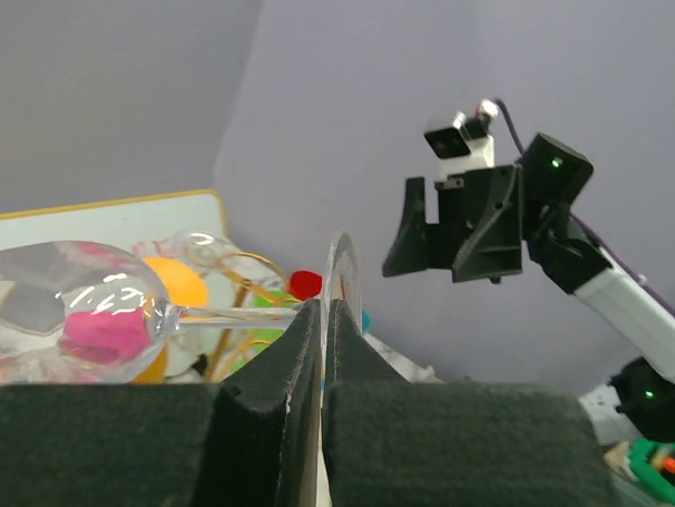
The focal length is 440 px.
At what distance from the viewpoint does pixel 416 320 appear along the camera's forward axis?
1007 millimetres

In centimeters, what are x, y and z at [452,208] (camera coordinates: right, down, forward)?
(12.2, -4.7, 45.8)

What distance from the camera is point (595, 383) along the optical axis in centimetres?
89.8

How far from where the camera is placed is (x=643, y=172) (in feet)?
2.359

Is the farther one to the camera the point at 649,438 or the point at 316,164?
the point at 316,164

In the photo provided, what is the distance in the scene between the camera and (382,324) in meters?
1.046

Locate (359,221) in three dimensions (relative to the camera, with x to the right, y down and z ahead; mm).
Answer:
(49, -71, 968)

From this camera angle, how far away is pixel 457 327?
0.973 meters

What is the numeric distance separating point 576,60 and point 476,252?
0.520 m

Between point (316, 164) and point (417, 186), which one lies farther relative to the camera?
point (316, 164)

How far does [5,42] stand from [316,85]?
0.522m

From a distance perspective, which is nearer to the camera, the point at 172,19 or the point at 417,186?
the point at 417,186

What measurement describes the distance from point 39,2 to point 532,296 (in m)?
0.916

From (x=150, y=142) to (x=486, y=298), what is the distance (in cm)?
73.3

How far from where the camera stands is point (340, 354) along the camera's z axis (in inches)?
3.71

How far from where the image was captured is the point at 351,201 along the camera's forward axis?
0.957 m

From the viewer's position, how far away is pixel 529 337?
91.6 centimetres
